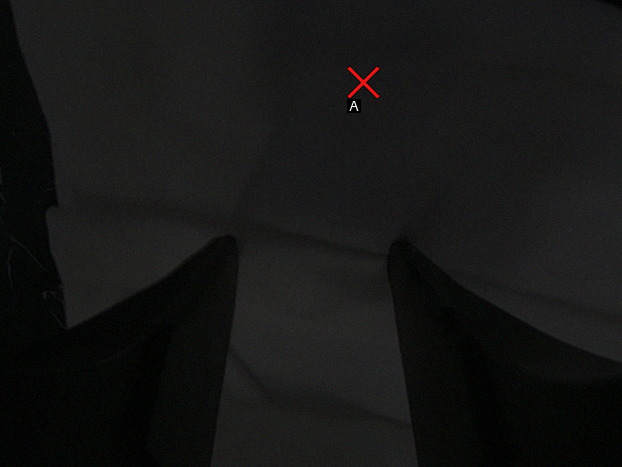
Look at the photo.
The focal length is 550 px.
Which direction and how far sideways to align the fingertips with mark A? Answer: right: 11 millimetres
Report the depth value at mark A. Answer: 128 millimetres
